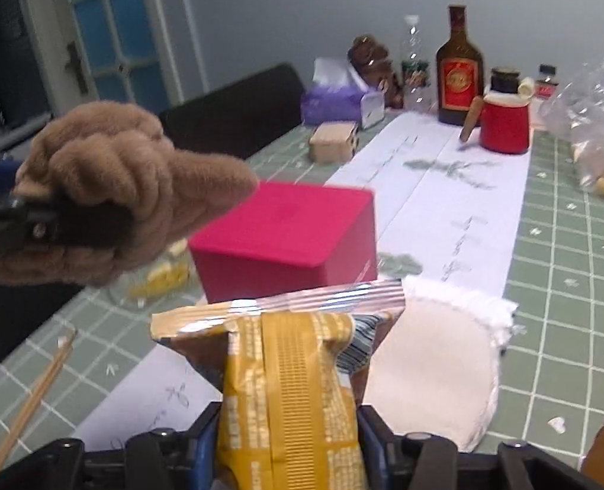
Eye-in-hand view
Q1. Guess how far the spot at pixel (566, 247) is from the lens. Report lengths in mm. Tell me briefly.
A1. That's 471 mm.

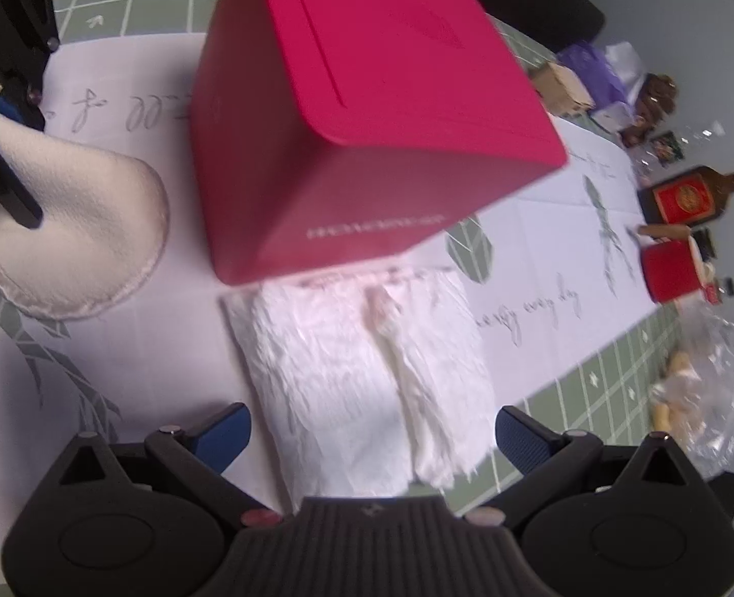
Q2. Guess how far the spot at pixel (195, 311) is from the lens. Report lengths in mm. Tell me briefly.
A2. That's 164 mm.

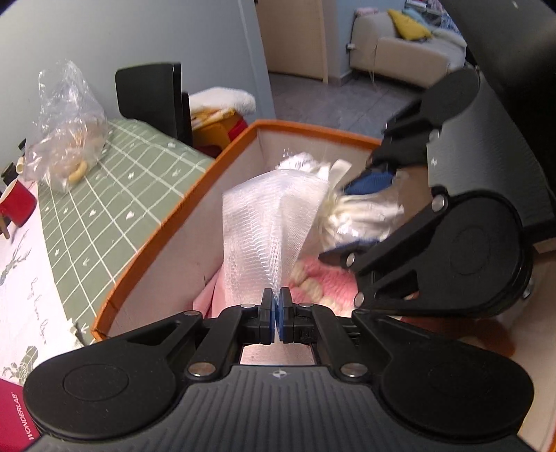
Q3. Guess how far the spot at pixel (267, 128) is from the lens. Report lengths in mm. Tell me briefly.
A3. That's 218 mm.

